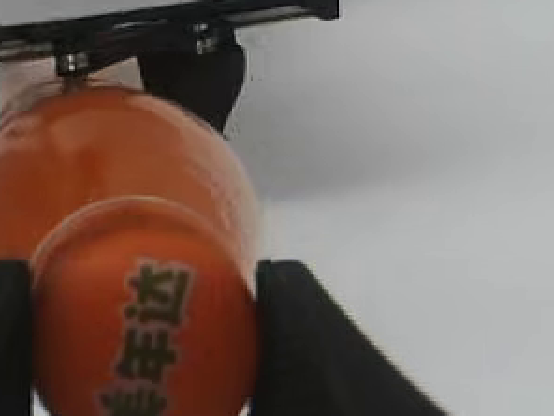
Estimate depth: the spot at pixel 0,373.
9.1 centimeters.

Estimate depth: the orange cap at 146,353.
10.8 centimeters.

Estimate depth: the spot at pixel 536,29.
38.3 centimeters.

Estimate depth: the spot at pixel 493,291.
39.2 centimeters.

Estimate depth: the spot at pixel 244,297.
11.3 centimeters.

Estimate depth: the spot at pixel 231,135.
35.6 centimeters.

